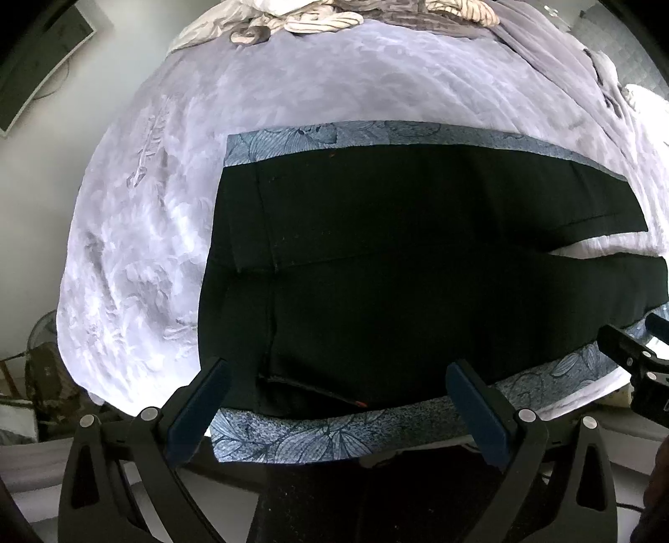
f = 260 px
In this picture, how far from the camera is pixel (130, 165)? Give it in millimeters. Roughly 329mm.
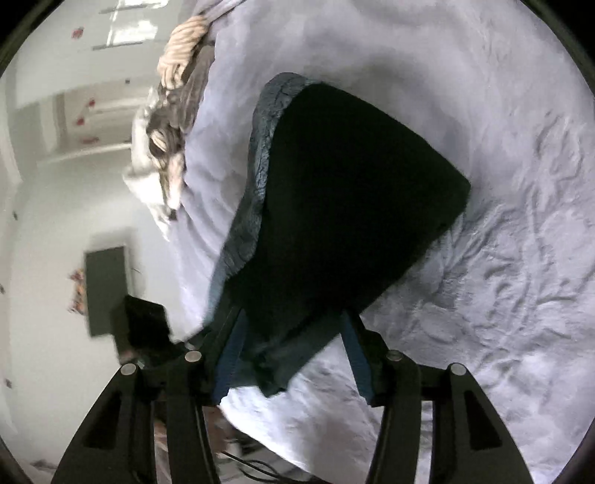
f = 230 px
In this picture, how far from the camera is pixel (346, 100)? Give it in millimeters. Roughly 129mm.
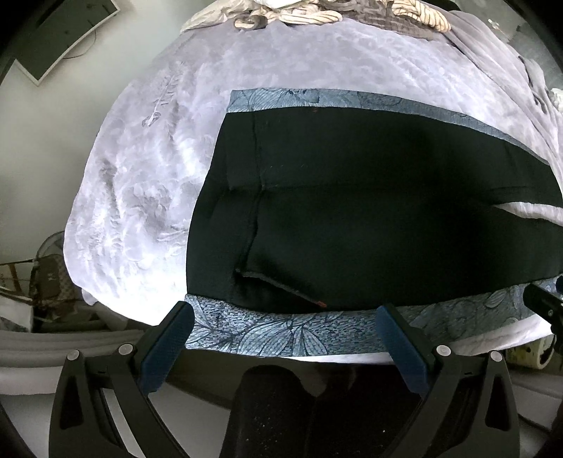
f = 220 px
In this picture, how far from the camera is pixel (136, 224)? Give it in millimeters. Roughly 278mm.
